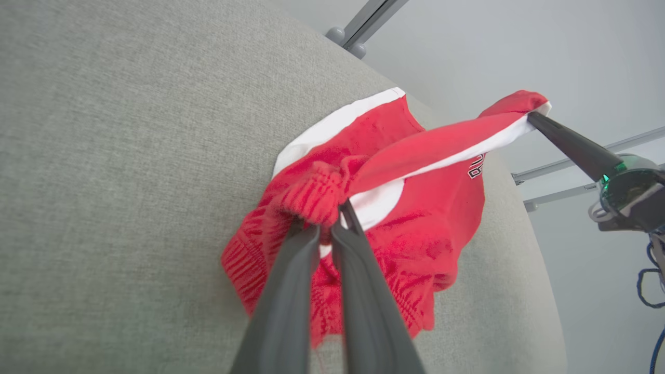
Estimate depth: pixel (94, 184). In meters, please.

0.118m

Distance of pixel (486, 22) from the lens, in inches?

21.4in

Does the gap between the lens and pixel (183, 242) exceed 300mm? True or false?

false

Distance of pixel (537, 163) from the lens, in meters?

1.067m

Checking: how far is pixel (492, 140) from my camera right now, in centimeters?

21.3cm

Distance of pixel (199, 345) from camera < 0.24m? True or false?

true

